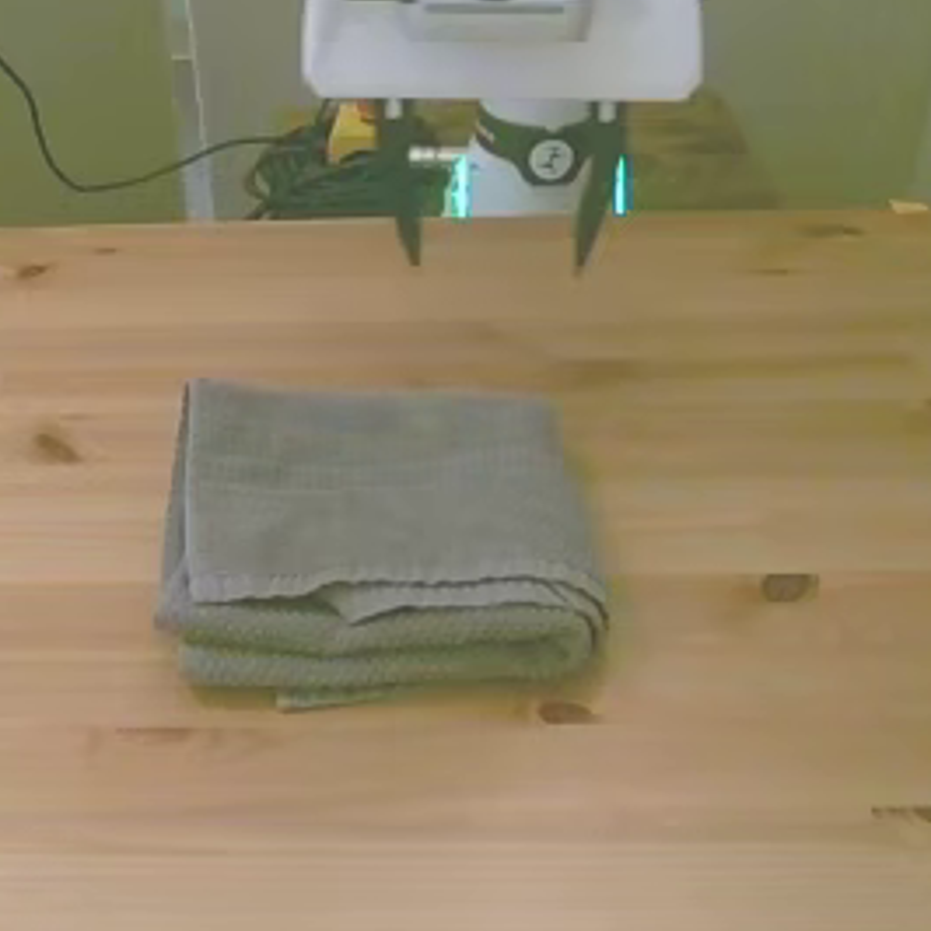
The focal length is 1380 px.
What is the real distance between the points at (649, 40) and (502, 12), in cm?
7.2
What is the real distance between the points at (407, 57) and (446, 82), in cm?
2.3
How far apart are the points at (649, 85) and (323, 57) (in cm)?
16.2
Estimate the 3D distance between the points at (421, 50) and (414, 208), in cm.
8.6
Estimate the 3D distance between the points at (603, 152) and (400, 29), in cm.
12.0
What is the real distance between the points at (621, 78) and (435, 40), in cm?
9.3
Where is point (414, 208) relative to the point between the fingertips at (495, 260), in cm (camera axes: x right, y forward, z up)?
-4.4, -1.7, 2.7
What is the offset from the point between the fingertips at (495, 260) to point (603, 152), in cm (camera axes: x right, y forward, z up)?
5.0, -4.4, 5.3
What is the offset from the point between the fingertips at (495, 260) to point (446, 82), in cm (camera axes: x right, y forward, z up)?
-3.1, -5.4, 8.7
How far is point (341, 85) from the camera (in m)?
0.70
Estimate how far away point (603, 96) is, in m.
0.69
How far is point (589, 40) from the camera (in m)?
0.67
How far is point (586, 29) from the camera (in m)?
0.67
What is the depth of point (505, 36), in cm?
67.8
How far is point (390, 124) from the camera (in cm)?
71.2
